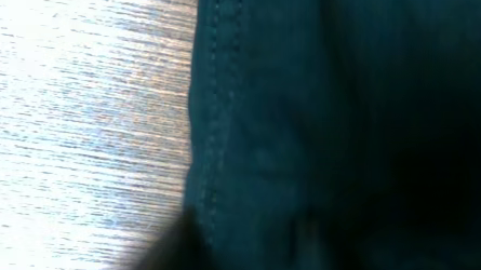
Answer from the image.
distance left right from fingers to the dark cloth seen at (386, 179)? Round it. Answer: Right by 5 cm
